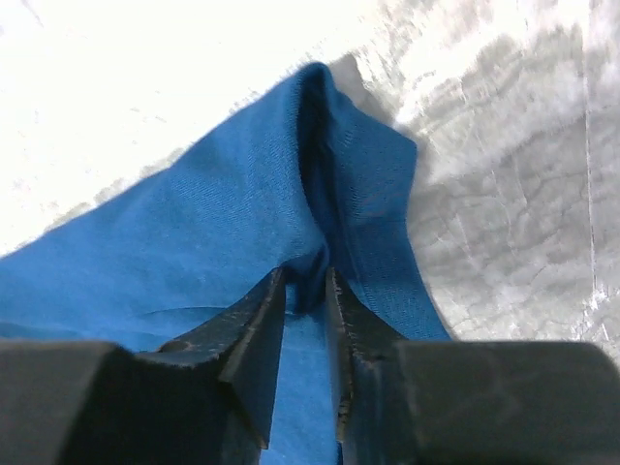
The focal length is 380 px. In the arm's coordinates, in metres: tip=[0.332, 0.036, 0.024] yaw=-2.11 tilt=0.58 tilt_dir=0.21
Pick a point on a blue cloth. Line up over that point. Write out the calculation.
Blue cloth: at (297, 183)
Going straight down, the gripper lands at: (307, 274)
Offset right in the image ≈ -0.001 m
Offset up in the image ≈ 0.039 m
Image right, in the arm's axes = (cos(yaw), sin(yaw)) = (cos(-2.11), sin(-2.11)) = (-0.513, -0.858)
Image up, in the arm's axes = (-sin(yaw), cos(yaw)) = (0.858, -0.513)
Move = offset right × image right + offset up × image up = -0.001 × (-0.513, -0.858) + 0.039 × (0.858, -0.513) = (0.034, -0.019) m
Target = tip + move = (0.332, 0.036) + (0.034, -0.019) = (0.366, 0.017) m
Distance to move = √(0.034² + (-0.019)²) = 0.039 m
Already lined up (within 0.02 m)? 0.039 ≥ 0.02, so no
